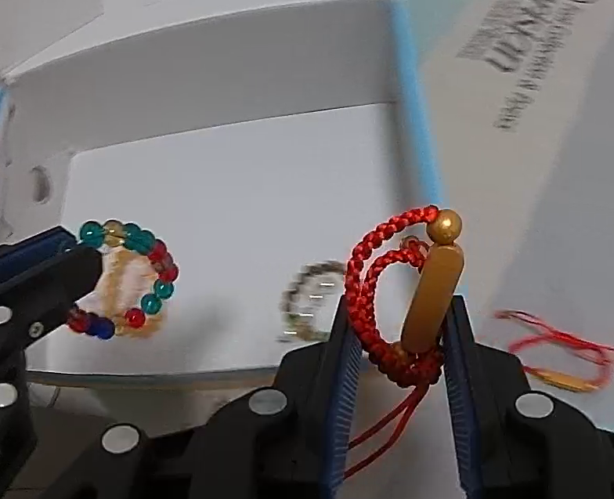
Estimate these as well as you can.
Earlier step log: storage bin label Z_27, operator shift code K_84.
1. Estimate the distance that separates the surface at (x=212, y=250) and the surface at (x=511, y=238). (Unit: inches)
9.0
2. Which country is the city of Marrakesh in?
Morocco
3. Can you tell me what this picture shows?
Black robotic grippers hold a braided red bracelet and a colourful beaded one near an open white box, with more bracelets in the box and on the surface beside it.
4. Based on this photo, what's the distance between the open white cardboard box at (x=236, y=185) and the surface at (x=122, y=66), in inches?
5.3
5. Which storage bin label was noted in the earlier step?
The storage bin label was Z_27.
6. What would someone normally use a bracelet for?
Wearing on the wrist as jewellery
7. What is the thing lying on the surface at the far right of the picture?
It is a thin red cord bracelet with a gold-coloured bar.
